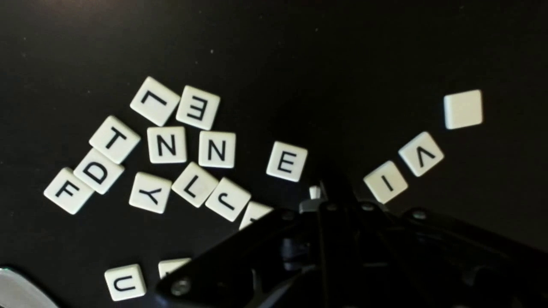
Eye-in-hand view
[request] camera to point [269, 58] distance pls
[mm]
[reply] 160 mm
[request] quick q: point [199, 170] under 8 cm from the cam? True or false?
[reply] False
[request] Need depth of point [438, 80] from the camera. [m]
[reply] 0.168 m
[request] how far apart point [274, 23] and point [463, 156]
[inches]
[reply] 5.0 in
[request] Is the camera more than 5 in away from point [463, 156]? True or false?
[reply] True
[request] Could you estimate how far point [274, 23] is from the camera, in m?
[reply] 0.157 m
